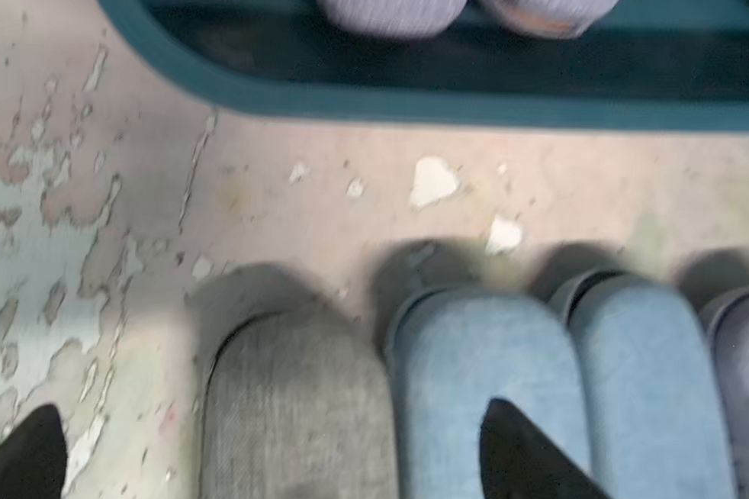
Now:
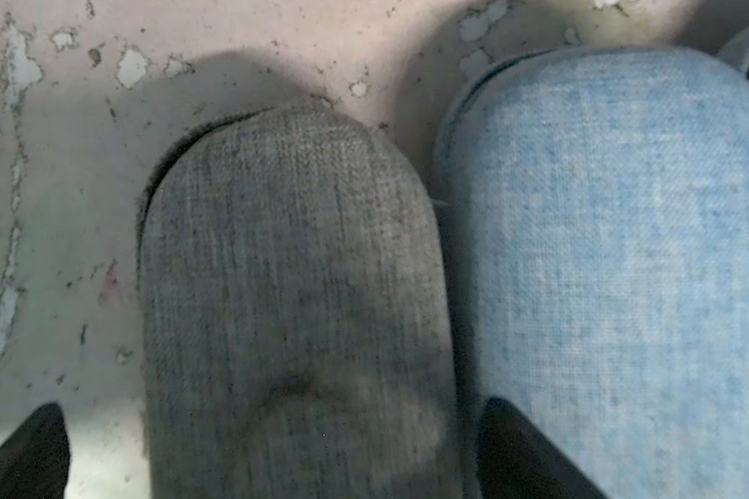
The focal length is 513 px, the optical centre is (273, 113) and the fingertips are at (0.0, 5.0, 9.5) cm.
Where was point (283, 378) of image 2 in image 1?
[296, 487]
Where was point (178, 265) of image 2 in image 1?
[235, 407]
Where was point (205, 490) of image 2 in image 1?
out of view
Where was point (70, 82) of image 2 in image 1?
[161, 273]
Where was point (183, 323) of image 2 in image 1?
[236, 446]
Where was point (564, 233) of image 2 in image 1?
[462, 410]
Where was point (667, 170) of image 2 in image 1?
[514, 372]
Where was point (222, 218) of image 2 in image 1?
[265, 378]
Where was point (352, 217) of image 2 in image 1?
[342, 384]
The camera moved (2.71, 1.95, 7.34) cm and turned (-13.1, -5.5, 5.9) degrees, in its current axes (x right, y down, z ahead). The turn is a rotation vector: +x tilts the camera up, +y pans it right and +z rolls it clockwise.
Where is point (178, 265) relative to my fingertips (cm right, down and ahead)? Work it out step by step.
In image 1: (235, 407)
Lens distortion: small
Without the rotation = (235, 407) rotated by (13.1, 5.5, -5.9) degrees = (308, 267)
Parallax in x = 308 - 178 = 130 px
Pixels from centre = 308 - 273 = 35 px
Depth = (focal length * move right - pixels from centre * move ahead) / parallax = (513 * 2.71 - 35 * 7.34) / 130 = (1390.23 - 256.9) / 130 = 1133.33 / 130 = 8.7 cm
Right of the camera: about -1.6 cm
Down from the camera: about 2.4 cm
From the fingertips = (right, down, depth) - fingertips = (-1.6, 2.4, 8.7) - (0.0, 5.0, 9.5) = (-1.6, -2.6, -0.8) cm
Between the fingers? no
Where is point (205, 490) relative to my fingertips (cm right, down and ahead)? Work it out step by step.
In image 1: out of view, so can't triangulate
Depth: about 9.0 cm
Right of the camera: about -1.2 cm
Down from the camera: about 6.1 cm
From the fingertips = (right, down, depth) - fingertips = (-1.2, 6.1, 9.0) - (0.0, 5.0, 9.5) = (-1.2, 1.1, -0.5) cm
Between the fingers? yes
